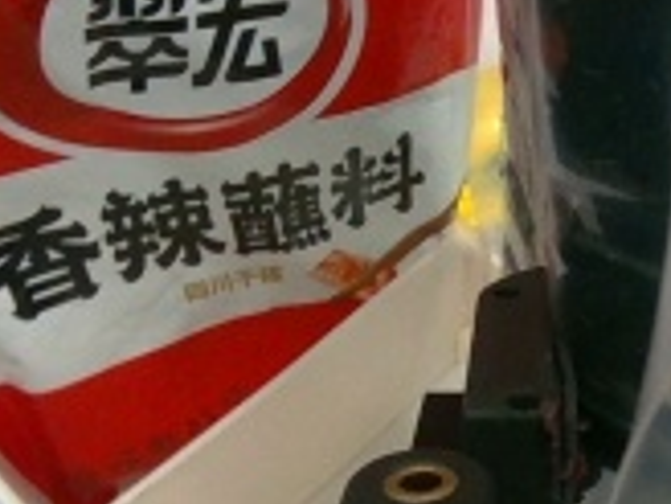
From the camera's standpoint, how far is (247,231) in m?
0.237

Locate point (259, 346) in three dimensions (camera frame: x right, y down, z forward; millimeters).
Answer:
(-20, 27, 261)

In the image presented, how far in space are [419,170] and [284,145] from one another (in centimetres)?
4.2

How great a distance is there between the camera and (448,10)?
0.722 ft

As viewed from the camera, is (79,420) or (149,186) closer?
(149,186)

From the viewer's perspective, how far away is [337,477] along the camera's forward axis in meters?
0.283

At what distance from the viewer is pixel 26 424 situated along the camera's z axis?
24.3cm

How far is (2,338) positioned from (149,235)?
0.041 metres

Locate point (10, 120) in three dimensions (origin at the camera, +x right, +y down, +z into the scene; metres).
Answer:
(-0.063, -0.026, 0.201)

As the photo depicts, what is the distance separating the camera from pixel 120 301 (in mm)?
237

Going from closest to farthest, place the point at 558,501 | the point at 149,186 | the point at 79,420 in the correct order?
the point at 558,501, the point at 149,186, the point at 79,420

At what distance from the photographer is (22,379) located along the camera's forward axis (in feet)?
0.781

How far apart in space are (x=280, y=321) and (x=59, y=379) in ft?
0.187

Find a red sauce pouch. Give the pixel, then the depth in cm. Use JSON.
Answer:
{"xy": [141, 133], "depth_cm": 21.3}

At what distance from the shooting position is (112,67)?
20.1 centimetres

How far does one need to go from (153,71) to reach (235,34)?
0.019 m

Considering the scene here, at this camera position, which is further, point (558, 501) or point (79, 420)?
point (79, 420)

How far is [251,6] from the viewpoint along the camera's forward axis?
20.1 cm
